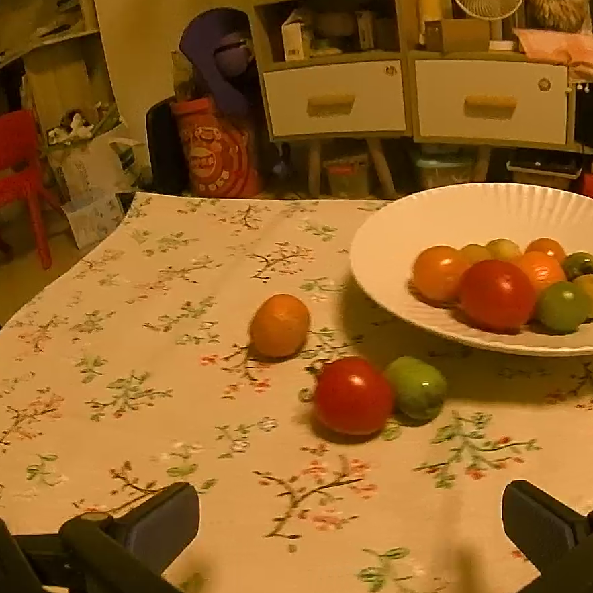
**Which side of the orange fruit at pixel (279,325) would I tap, right or left as seen in the image, to move it closer to the green fruit at pixel (418,385)?**
left

**To crop the green fruit at pixel (418,385) out of this picture while leaving the orange fruit at pixel (279,325) in, which edge, right or left, should the crop come from?**
right

